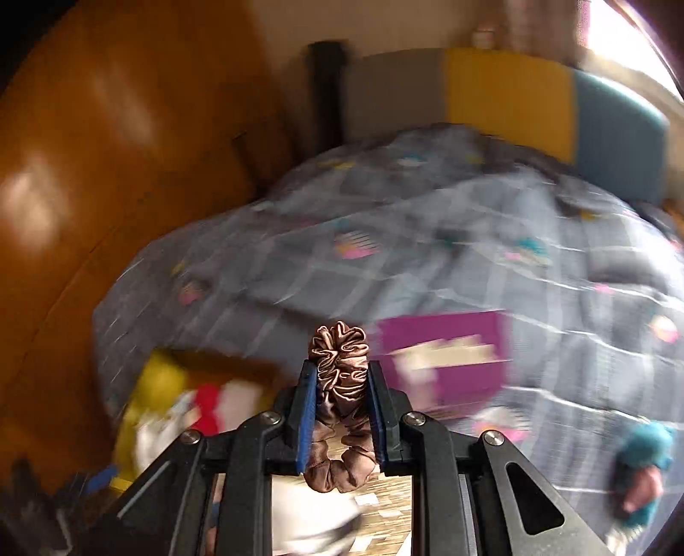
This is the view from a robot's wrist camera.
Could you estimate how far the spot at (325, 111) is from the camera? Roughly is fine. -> That's 83 cm.
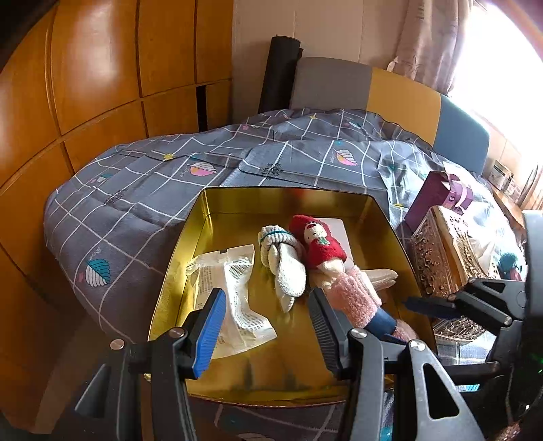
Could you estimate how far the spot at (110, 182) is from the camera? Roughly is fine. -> That's 43 cm.
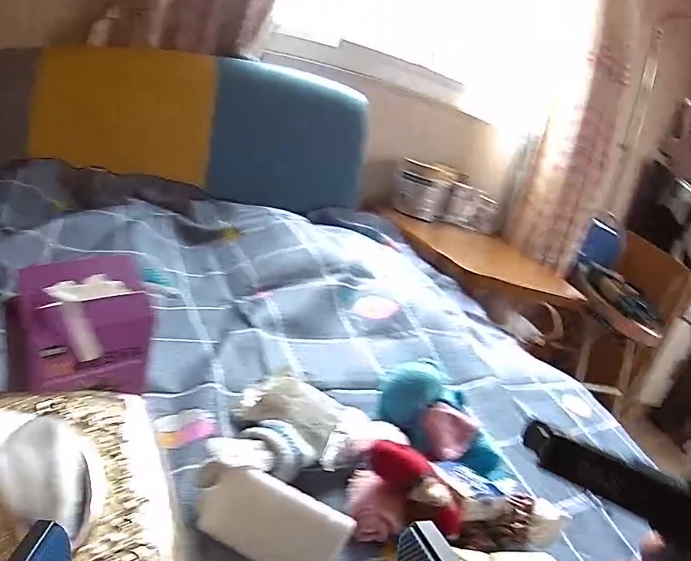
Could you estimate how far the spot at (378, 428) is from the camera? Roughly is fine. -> That's 44 cm.
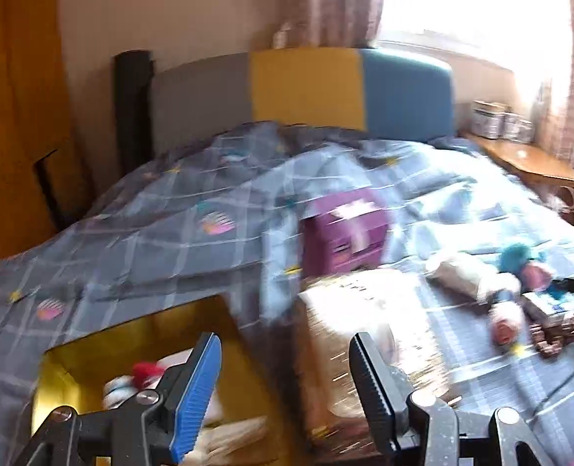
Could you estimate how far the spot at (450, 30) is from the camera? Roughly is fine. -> That's 108 cm.
